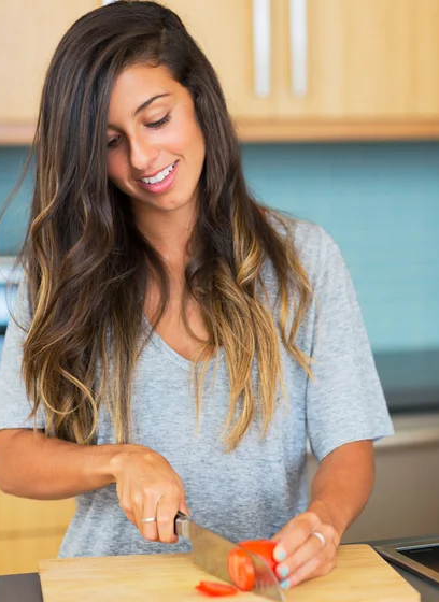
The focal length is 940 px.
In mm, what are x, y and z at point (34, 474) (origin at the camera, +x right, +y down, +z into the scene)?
(-265, 250, 1362)

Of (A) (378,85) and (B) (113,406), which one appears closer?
(B) (113,406)

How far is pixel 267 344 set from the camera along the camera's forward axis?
4.73 ft

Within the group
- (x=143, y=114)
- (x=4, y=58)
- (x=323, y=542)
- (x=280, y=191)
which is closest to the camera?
(x=323, y=542)

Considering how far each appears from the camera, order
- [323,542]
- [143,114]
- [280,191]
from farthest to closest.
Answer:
1. [280,191]
2. [143,114]
3. [323,542]

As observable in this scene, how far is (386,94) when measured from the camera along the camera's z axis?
2.52m

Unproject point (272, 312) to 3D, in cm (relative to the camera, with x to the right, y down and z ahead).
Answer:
(8, 2, 149)

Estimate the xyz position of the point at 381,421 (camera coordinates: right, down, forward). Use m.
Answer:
(0.25, 0.19, 1.44)

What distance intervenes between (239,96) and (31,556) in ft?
4.10

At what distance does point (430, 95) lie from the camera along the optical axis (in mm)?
2555

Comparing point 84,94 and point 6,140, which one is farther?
point 6,140

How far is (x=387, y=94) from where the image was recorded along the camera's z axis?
8.28ft

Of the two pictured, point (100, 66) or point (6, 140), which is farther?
point (6, 140)

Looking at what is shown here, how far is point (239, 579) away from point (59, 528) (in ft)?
4.17

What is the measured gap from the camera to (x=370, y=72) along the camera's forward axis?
2503 millimetres

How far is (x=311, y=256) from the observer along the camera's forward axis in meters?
1.52

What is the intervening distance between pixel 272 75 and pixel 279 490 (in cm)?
134

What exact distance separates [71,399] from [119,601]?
1.37 feet

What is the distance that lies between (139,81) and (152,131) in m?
0.07

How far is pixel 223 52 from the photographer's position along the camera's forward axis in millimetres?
2398

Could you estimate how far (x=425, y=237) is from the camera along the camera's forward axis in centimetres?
292

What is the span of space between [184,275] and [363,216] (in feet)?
4.73

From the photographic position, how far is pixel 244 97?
243 cm
